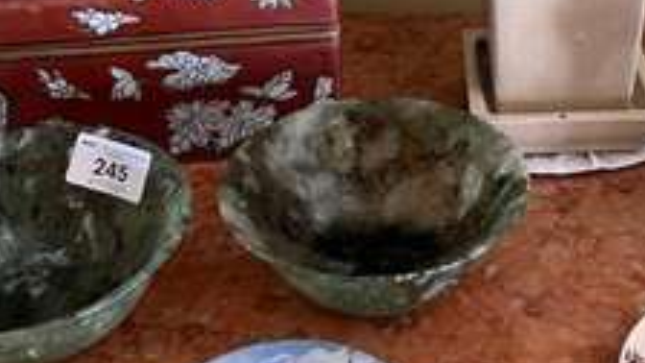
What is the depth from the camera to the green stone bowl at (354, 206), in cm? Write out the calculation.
Opposite edges: (216, 198), (526, 198)
Physical span across the view ~ 18.1 cm
Span in pixels = 526 - 216 = 310 px
Focal length ~ 1160 px
Depth = focal length * physical span / span in pixels = 1160 * 18.1 / 310 = 67.7 cm
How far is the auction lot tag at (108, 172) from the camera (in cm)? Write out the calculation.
Opposite edges: (69, 152), (148, 177)
Physical span across the view ~ 4.6 cm
Span in pixels = sqrt((148 - 69)**2 + (177 - 152)**2) = 83 px
Depth = focal length * physical span / span in pixels = 1160 * 4.6 / 83 = 64.3 cm
